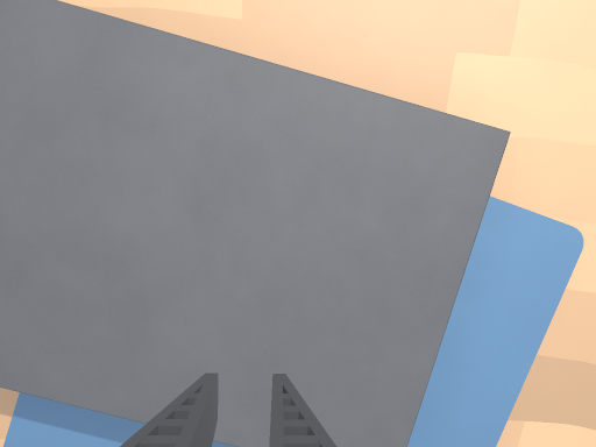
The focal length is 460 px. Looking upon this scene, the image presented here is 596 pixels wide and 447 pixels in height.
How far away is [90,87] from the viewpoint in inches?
7.60

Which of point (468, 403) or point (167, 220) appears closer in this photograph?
point (167, 220)

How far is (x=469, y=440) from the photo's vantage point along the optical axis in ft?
0.817

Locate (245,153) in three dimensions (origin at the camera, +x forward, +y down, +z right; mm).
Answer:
(197, -30, -23)

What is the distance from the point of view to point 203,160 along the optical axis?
19.7cm

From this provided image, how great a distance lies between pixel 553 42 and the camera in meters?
0.226

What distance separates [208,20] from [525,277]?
0.206m

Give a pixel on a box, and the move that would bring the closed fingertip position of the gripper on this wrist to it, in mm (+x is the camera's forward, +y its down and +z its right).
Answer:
[222, 228], offset (57, -52, -16)

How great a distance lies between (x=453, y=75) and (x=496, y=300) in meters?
0.118

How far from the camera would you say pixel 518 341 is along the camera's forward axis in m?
0.242

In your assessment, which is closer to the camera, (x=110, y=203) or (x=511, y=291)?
(x=110, y=203)

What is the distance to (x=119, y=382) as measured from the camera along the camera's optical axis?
20.9cm

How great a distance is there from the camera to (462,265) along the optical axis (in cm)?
20.4

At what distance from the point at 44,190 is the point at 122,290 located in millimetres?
55

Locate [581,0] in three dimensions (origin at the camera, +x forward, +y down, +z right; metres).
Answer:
(0.223, -0.109, 0.138)

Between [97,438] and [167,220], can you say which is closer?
[167,220]

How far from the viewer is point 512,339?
0.242 metres

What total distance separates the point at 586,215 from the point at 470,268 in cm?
6.5
